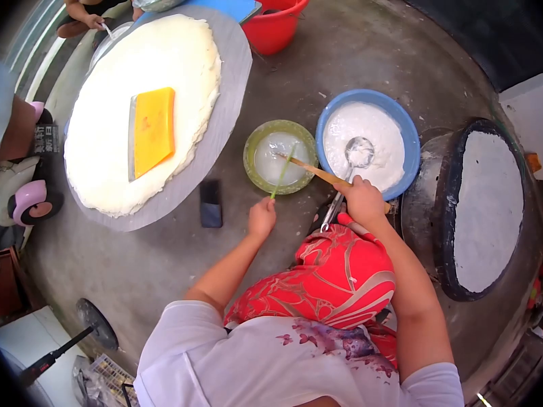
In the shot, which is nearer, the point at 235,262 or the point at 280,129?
the point at 235,262

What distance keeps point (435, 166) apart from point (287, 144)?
0.470m

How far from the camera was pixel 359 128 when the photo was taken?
0.587 metres

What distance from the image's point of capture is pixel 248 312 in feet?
1.289

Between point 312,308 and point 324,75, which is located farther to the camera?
point 324,75

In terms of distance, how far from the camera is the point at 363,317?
0.250 metres

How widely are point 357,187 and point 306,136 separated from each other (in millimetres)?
287

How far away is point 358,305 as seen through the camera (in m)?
0.236

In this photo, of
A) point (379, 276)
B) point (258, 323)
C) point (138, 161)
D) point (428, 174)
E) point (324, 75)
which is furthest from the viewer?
point (324, 75)

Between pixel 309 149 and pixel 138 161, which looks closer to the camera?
pixel 138 161

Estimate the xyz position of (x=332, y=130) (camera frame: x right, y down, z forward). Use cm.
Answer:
(19.0, -22.6, 60.2)

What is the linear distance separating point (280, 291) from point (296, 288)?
0.045 meters

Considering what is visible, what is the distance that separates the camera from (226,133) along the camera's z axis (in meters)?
0.341

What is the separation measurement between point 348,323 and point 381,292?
7.2 cm

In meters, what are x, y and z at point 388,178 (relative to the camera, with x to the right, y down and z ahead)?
(0.380, -0.078, 0.602)

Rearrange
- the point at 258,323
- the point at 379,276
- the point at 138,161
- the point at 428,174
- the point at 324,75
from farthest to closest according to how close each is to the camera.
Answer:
1. the point at 324,75
2. the point at 428,174
3. the point at 138,161
4. the point at 258,323
5. the point at 379,276

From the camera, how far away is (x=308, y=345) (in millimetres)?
213

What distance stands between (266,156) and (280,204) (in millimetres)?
160

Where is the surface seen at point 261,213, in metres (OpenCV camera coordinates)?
(-0.024, 0.025, 0.500)

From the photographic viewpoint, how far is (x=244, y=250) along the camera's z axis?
17.19 inches

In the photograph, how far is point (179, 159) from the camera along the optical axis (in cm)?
33.6

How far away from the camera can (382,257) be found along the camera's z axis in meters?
0.255

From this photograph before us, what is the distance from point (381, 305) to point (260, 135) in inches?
21.73
